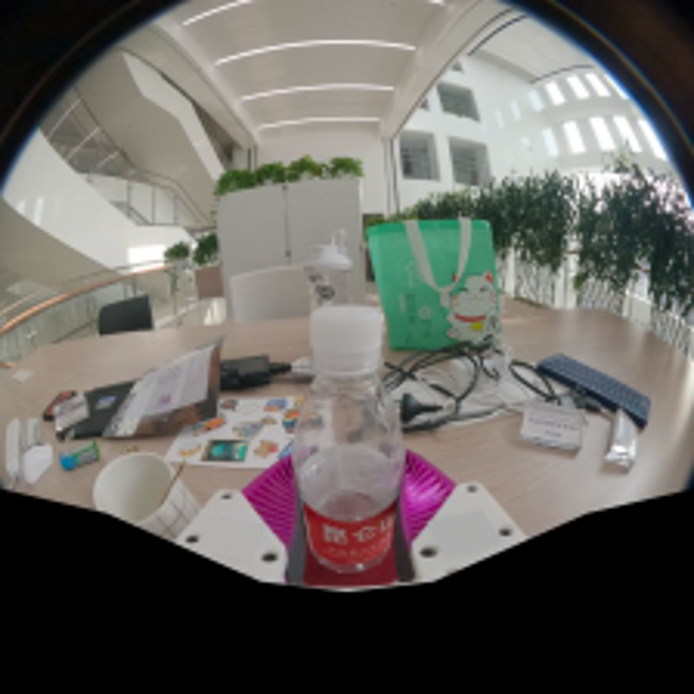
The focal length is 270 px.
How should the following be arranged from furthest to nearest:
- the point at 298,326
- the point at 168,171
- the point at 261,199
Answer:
the point at 168,171 → the point at 261,199 → the point at 298,326

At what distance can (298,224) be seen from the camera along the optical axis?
8.296 ft

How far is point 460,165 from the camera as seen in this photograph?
17.666ft

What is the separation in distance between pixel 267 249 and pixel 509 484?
2.819 m

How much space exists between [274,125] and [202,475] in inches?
339.34

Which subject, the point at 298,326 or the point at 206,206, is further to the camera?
the point at 206,206

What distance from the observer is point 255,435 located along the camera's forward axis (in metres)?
0.301

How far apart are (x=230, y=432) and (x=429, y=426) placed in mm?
241

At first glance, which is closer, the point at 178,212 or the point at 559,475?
the point at 559,475

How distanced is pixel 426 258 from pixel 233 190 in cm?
280.3

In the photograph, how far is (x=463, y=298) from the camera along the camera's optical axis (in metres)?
0.462

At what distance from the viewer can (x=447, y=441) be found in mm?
275

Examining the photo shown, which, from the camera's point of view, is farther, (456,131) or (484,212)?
(456,131)

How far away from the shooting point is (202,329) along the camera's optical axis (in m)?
0.753

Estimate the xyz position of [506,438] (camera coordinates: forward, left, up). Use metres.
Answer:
(0.261, -0.183, -0.108)

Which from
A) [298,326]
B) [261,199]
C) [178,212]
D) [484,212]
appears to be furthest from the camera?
[178,212]

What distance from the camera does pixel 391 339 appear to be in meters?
0.533

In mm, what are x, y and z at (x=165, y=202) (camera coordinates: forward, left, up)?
(3764, 3558, 2772)

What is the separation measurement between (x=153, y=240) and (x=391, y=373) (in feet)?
16.442

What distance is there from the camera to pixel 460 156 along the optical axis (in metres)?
5.268

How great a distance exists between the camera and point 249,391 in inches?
15.88

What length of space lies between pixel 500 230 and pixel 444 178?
434.7cm

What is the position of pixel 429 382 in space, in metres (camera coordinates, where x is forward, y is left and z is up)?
(0.393, -0.121, -0.056)
